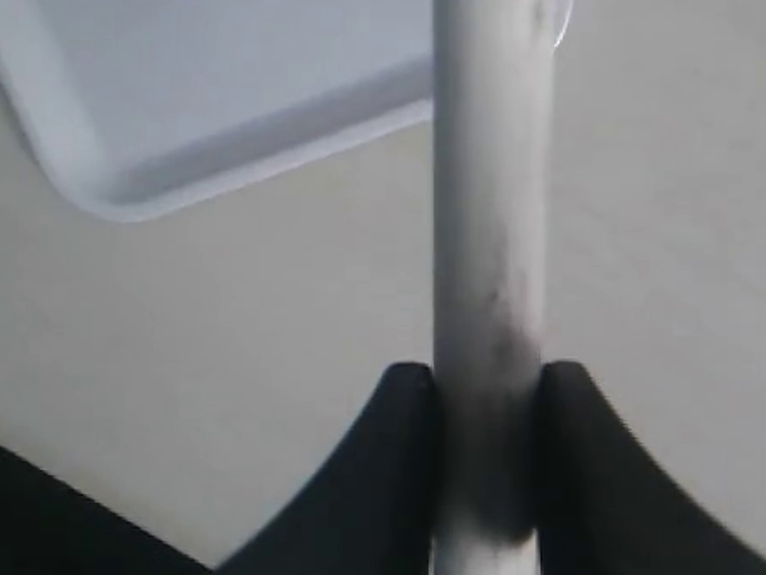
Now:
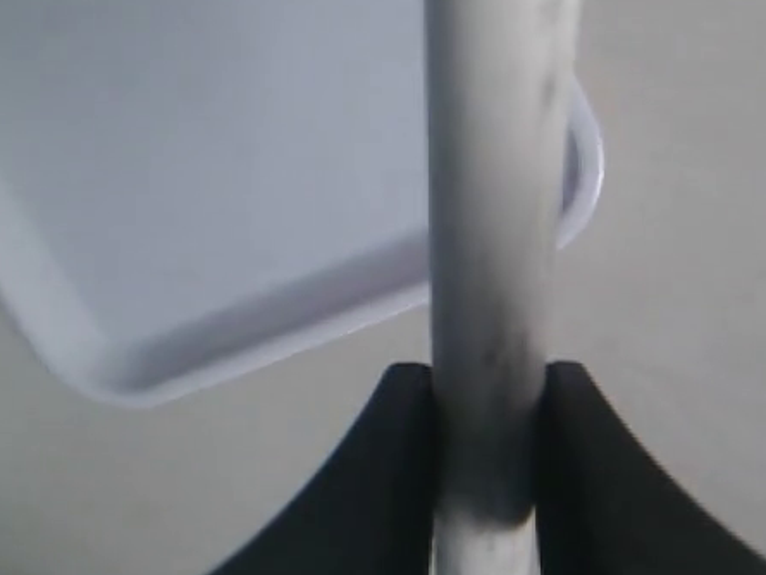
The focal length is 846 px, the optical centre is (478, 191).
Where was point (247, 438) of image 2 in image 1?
[221, 263]
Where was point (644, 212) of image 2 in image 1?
[600, 59]
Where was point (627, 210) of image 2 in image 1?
[586, 57]
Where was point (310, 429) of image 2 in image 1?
[282, 257]
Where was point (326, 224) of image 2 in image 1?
[322, 56]
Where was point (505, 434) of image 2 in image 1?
moved
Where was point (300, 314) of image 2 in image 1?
[289, 137]
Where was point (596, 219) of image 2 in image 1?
[559, 64]
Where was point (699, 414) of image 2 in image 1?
[632, 252]
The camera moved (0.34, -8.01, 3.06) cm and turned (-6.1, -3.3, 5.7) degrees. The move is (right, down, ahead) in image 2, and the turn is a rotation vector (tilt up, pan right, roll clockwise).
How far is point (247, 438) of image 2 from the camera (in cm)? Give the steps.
In image 1: (221, 263)
Lens distortion: small
Without the rotation = (221, 263) rotated by (6.1, 3.3, -5.7) degrees = (278, 195)
Disparity in y = 195 − 438 = -243 px
Pixels from centre = 195 − 191 = 4 px
Depth = (focal length × move down − pixels from centre × move ahead) ÷ disparity = (846 × (-8.01) − 4 × 3.06) ÷ (-243) = (-6776.46 − 12.24) ÷ (-243) = -6788.7 ÷ (-243) = 27.9 cm
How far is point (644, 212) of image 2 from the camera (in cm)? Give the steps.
In image 1: (600, 59)
Lens distortion: small
Without the rotation = (600, 59) rotated by (6.1, 3.3, -5.7) degrees = (635, -51)
Disparity in y = -51 − 212 = -263 px
Pixels from centre = -51 − 191 = -242 px
Depth = (focal length × move down − pixels from centre × move ahead) ÷ disparity = (846 × (-8.01) − (-242) × 3.06) ÷ (-263) = (-6776.46 − (-740.52)) ÷ (-263) = -6035.94 ÷ (-263) = 23.0 cm
